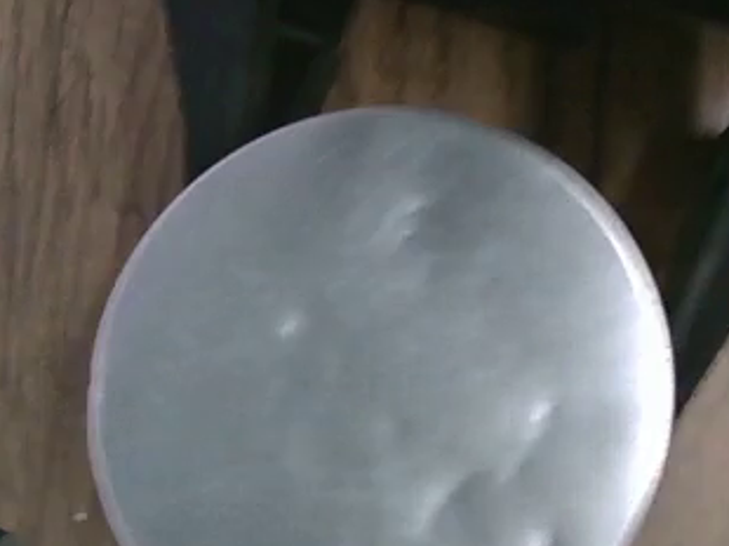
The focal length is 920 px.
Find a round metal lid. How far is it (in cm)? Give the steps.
Pixel: (384, 382)
Edge pixels: (90, 400), (671, 400)
Span in pixels = 671 - 90 = 581 px
True span: about 8.2 cm
Depth = focal length * true span / span in pixels = 920 * 8.2 / 581 = 13.0 cm
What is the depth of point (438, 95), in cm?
20.8
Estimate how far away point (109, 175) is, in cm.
20.8
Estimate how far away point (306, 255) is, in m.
0.135
